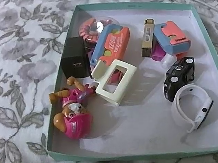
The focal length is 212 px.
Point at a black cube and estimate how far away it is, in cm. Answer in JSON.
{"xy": [76, 62], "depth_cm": 27.8}
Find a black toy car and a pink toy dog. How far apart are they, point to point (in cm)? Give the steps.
Black toy car: at (179, 77), depth ~ 26.0 cm
Pink toy dog: at (74, 117), depth ~ 22.3 cm
Offset in the image plane ~ 13.3 cm
Depth offset = 26.0 - 22.3 = 3.7 cm
Distance = sqrt(offset in the image plane**2 + depth offset**2) = sqrt(13.3**2 + 3.7**2) = 13.8 cm
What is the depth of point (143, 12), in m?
0.380
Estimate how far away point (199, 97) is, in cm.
27.4
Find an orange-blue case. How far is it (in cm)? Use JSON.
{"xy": [112, 45], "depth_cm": 28.0}
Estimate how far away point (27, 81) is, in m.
0.306
